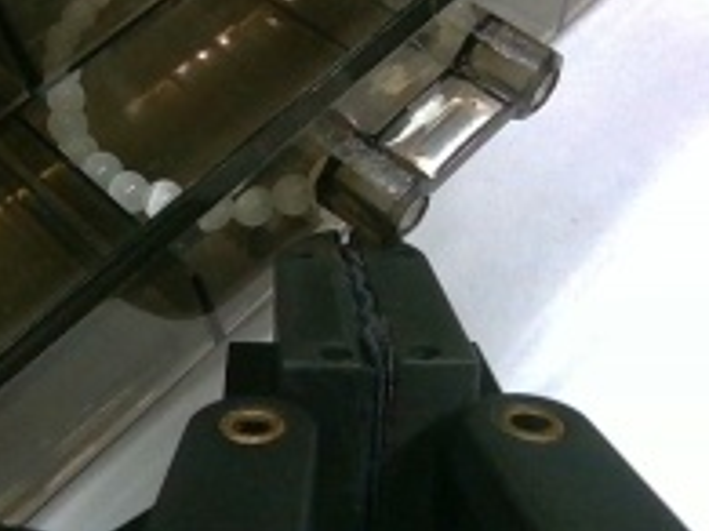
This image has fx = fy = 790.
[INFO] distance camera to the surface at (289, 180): 9.4 cm.
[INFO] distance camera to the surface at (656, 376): 14.0 cm.
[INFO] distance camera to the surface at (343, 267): 9.0 cm.
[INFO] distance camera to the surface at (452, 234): 15.4 cm.
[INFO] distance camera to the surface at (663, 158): 16.2 cm.
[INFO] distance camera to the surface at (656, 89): 17.1 cm.
